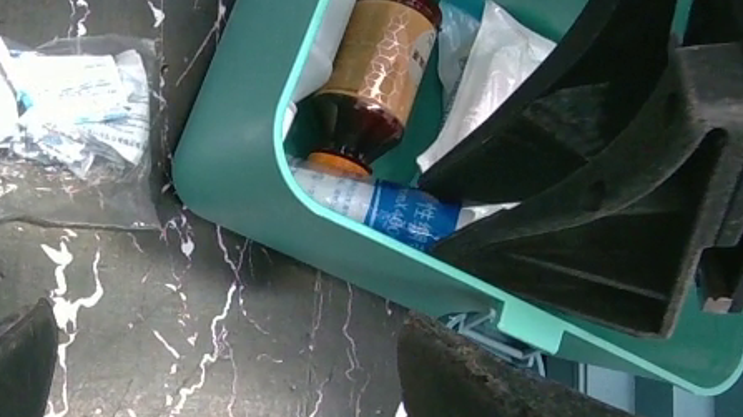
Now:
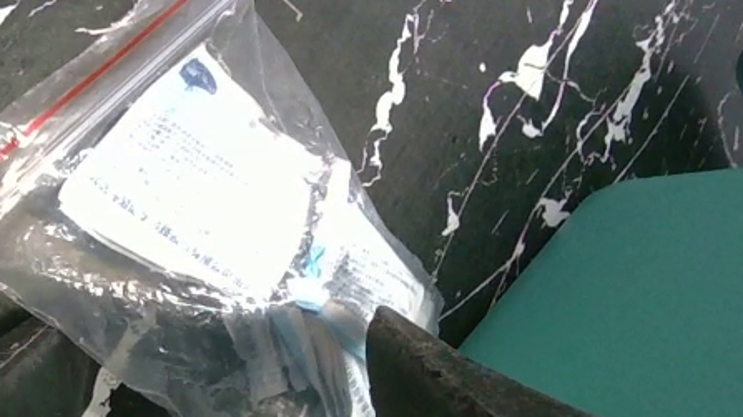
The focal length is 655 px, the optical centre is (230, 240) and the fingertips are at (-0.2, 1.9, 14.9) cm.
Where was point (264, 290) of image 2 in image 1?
[14, 129]
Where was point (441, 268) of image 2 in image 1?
[164, 49]
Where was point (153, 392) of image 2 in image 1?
[2, 215]
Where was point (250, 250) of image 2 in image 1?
out of view
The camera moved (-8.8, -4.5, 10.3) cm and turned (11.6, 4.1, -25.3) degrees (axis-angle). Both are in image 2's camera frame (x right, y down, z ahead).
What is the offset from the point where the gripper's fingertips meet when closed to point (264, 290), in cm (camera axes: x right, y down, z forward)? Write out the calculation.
Same point in image 1: (14, 129)
Lens distortion: small
Corrected for the turn = (14, 129) rotated by (-11.6, -4.1, 25.3) degrees = (9, 166)
Parallax in x = 9 - 264 = -255 px
Pixels from centre = 9 - 230 = -221 px
Depth = (focal length * move right - pixels from centre * move ahead) / parallax = (655 * (-8.8) - (-221) * 10.3) / (-255) = (-5764 - (-2276.3)) / (-255) = -3487.7 / (-255) = 13.7 cm
Right of the camera = (x - centre x) * depth / focal length = (264 - 230) * 13.7 / 655 = 0.7 cm
Down from the camera = (y - centre y) * depth / focal length = (290 - 240) * 13.7 / 655 = 1.0 cm
From the fingertips = (right, down, depth) - fingertips = (0.7, 1.0, 13.7) - (-0.2, 1.9, 14.9) = (0.9, -0.9, -1.2) cm
Between the fingers? maybe
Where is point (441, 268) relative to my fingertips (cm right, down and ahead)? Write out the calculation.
Same point in image 1: (164, 49)
Lens distortion: small
Corrected for the turn = (164, 49) rotated by (-11.6, -4.1, 25.3) degrees = (178, 163)
Parallax in x = 178 - 441 = -263 px
Pixels from centre = 178 - 230 = -52 px
Depth = (focal length * move right - pixels from centre * move ahead) / parallax = (655 * (-8.8) - (-52) * 10.3) / (-263) = (-5764 - (-535.6)) / (-263) = -5228.4 / (-263) = 19.9 cm
Right of the camera = (x - centre x) * depth / focal length = (441 - 230) * 19.9 / 655 = 6.4 cm
Down from the camera = (y - centre y) * depth / focal length = (268 - 240) * 19.9 / 655 = 0.9 cm
From the fingertips = (right, down, depth) - fingertips = (6.4, 0.9, 19.9) - (-0.2, 1.9, 14.9) = (6.6, -1.0, 5.0) cm
Between the fingers? no
